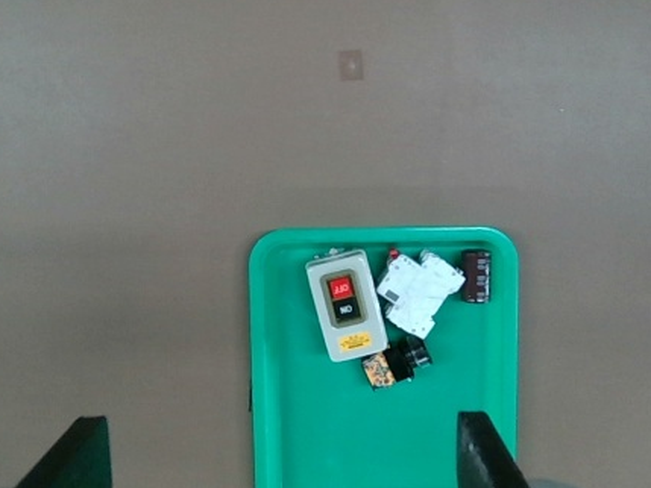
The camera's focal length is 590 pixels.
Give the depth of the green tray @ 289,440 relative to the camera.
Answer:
From where the picture was taken, the green tray @ 289,440 is about 63.2 centimetres away.
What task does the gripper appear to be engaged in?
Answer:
Picking electrical components from a container
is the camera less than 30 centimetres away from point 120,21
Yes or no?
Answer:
No
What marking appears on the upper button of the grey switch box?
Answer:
The word OFF
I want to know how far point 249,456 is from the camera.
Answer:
Point 249,456 has a depth from the camera of 63.7 centimetres.
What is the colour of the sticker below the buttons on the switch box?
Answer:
The sticker is yellow.
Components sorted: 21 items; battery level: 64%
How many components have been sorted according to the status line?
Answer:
According to the status line, 21 items have been sorted.
